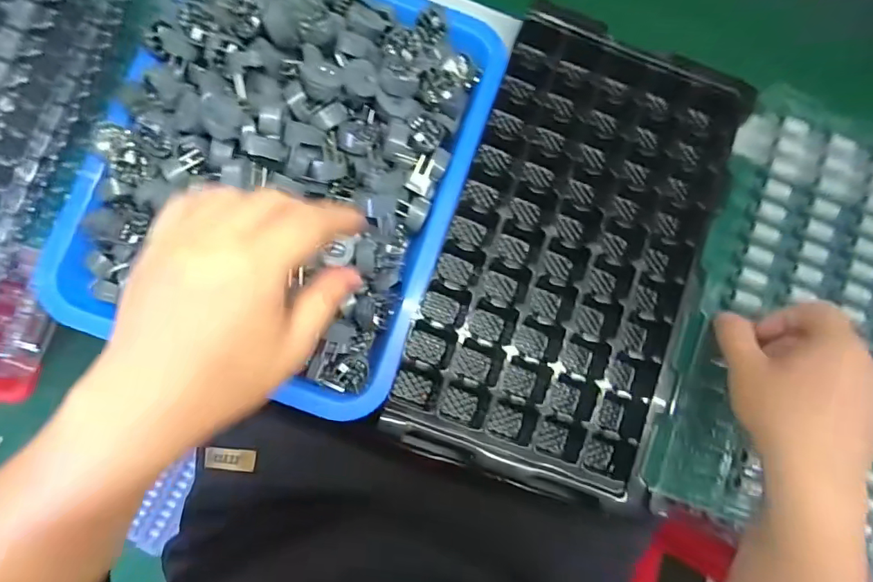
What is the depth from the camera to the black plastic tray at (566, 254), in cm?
38.5
